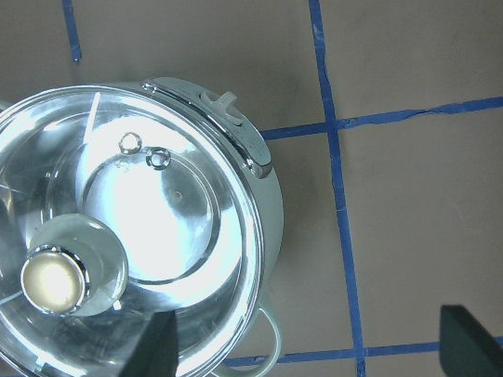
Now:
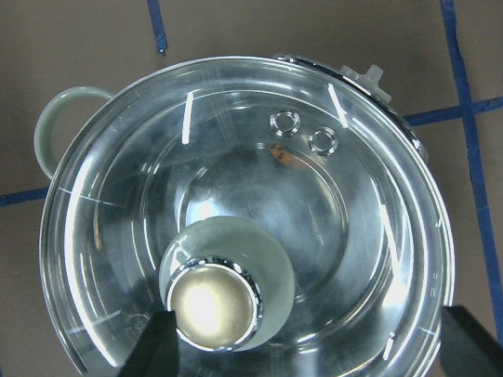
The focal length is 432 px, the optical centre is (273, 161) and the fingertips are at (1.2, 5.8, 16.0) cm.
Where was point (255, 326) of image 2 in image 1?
[84, 298]
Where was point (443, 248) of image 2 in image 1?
[256, 247]
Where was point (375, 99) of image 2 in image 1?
[216, 123]
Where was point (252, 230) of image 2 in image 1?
[100, 226]
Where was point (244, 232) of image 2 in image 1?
[91, 228]
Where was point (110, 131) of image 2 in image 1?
[1, 138]
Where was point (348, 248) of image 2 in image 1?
[218, 239]
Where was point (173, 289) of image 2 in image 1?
[26, 266]
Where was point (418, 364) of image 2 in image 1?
[230, 340]
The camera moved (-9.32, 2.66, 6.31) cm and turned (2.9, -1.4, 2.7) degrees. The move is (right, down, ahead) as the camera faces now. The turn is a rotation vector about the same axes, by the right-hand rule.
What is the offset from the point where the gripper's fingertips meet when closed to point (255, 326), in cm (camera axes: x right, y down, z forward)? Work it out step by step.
In image 1: (84, 298)
Lens distortion: small
With the camera's turn undone = (84, 298) rotated by (-2.9, 1.4, -2.7) degrees = (100, 330)
Shift in x = 100 - 255 = -155 px
Pixels from centre = 100 - 273 = -173 px
Depth = (focal length × move right - pixels from centre × move ahead) / shift = (432 × (-9.32) - (-173) × 6.31) / (-155) = (-4026.24 - (-1091.63)) / (-155) = -2934.61 / (-155) = 18.9 cm
Right of the camera = (x - centre x) × depth / focal length = (255 - 273) × 18.9 / 432 = -0.8 cm
Down from the camera = (y - centre y) × depth / focal length = (326 - 161) × 18.9 / 432 = 7.2 cm
Offset = (right, down, depth) - fingertips = (-0.8, 7.2, 18.9) - (1.2, 5.8, 16.0) = (-2.0, 1.4, 2.9) cm
Is that point where the fingertips would close? no
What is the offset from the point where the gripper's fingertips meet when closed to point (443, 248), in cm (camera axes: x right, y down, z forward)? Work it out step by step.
In image 1: (256, 247)
Lens distortion: small
With the camera's turn undone = (256, 247) rotated by (-2.9, 1.4, -2.7) degrees = (271, 270)
Shift in x = 271 - 443 = -172 px
Pixels from centre = 271 - 273 = -2 px
Depth = (focal length × move right - pixels from centre × move ahead) / shift = (432 × (-9.32) - (-2) × 6.31) / (-172) = (-4026.24 - (-12.62)) / (-172) = -4013.62 / (-172) = 23.3 cm
Right of the camera = (x - centre x) × depth / focal length = (443 - 273) × 23.3 / 432 = 9.2 cm
Down from the camera = (y - centre y) × depth / focal length = (248 - 161) × 23.3 / 432 = 4.7 cm
Offset = (right, down, depth) - fingertips = (9.2, 4.7, 23.3) - (1.2, 5.8, 16.0) = (8.0, -1.1, 7.3) cm
Is that point where the fingertips would close? no
